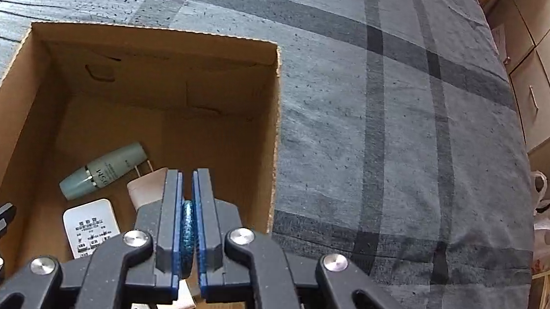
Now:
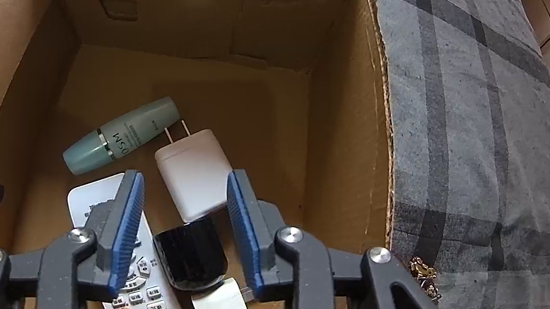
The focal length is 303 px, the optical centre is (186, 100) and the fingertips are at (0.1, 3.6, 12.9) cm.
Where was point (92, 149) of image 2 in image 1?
[81, 180]
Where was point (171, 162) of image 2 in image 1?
[138, 191]
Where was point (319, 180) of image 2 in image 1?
[251, 206]
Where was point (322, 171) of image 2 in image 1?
[252, 199]
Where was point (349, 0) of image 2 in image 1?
[272, 68]
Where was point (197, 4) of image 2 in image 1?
[158, 70]
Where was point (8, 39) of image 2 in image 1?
[19, 100]
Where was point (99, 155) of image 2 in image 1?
[86, 185]
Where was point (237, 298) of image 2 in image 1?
[186, 293]
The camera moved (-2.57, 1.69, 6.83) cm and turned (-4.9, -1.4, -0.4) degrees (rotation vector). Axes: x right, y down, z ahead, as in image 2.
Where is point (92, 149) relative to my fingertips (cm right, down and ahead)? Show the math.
Match in image 1: (81, 180)
Lens distortion: small
Without the rotation = (81, 180) rotated by (4.9, 1.4, 0.4) degrees = (91, 152)
Disparity in y = 152 - 149 = 3 px, too small to triangulate
Depth by eye ≈ 19.5 cm
Right of the camera ≈ -6.3 cm
Down from the camera ≈ 3.3 cm
From the fingertips = (right, down, depth) - fingertips = (-6.3, 3.3, 19.5) - (0.1, 3.6, 12.9) = (-6.4, -0.3, 6.6) cm
If I closed now, would that point be between the fingertips? no
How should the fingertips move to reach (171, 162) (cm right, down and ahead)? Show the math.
Match in image 1: (138, 191)
Lens distortion: too large to triangulate
Depth by eye ≈ 18.7 cm
Right of the camera = (x - centre x) × depth / focal length = (171 - 186) × 18.7 / 303 = -0.9 cm
Down from the camera = (y - centre y) × depth / focal length = (162 - 100) × 18.7 / 303 = 3.8 cm
From the fingertips = (right, down, depth) - fingertips = (-0.9, 3.8, 18.7) - (0.1, 3.6, 12.9) = (-1.0, 0.2, 5.8) cm
If I closed now, would that point be between the fingertips? no
